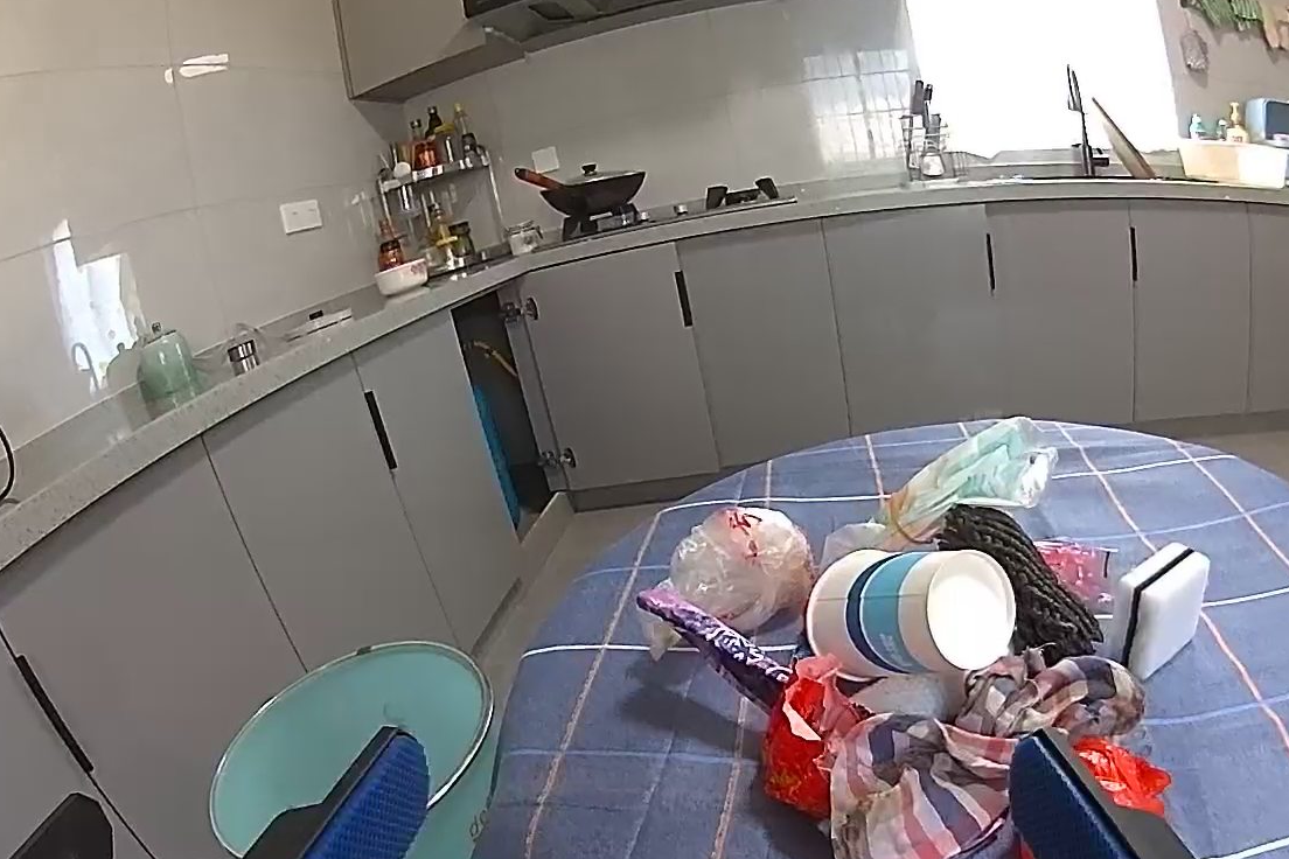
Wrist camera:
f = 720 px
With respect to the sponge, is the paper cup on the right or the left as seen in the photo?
Left
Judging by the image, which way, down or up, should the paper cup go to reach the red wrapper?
Down
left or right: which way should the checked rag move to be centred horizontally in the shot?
Left
